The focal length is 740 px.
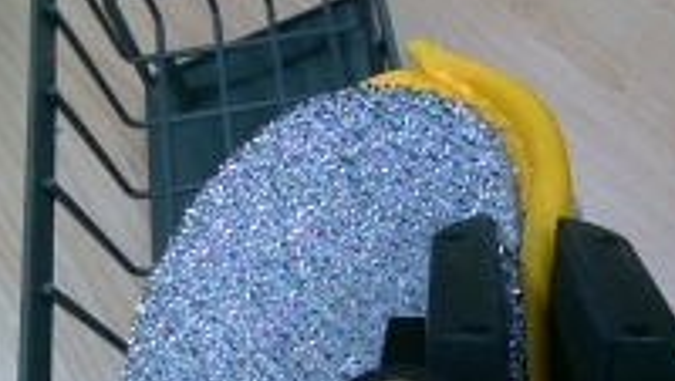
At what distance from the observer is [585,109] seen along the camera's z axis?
0.293 metres

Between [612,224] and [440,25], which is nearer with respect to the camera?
[612,224]

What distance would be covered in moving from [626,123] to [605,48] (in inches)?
1.53

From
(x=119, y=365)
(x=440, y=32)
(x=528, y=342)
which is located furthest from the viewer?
(x=440, y=32)

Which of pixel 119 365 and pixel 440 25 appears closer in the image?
pixel 119 365

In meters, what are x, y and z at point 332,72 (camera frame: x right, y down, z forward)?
(0.000, -0.042, 0.276)

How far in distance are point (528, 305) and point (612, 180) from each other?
0.660ft

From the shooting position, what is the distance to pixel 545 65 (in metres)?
0.307

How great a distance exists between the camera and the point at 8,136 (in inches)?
12.59

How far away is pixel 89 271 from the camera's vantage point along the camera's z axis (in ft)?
0.932

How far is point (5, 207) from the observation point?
0.302 meters

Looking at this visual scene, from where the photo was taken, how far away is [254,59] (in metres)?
0.287

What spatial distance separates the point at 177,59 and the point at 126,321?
0.100 meters

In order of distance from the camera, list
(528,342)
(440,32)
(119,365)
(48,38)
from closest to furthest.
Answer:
(528,342) < (48,38) < (119,365) < (440,32)

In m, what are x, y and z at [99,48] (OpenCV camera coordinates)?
(-0.098, -0.059, 0.338)

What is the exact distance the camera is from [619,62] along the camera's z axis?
11.95 inches

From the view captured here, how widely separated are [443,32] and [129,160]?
0.457ft

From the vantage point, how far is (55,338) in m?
0.273

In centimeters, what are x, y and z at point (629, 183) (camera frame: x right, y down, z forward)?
(11.4, -0.3, 27.4)

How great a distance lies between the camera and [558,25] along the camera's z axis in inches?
12.46

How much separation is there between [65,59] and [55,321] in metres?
0.120

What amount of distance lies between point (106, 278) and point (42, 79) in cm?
10.3

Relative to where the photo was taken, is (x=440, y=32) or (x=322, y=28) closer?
(x=322, y=28)
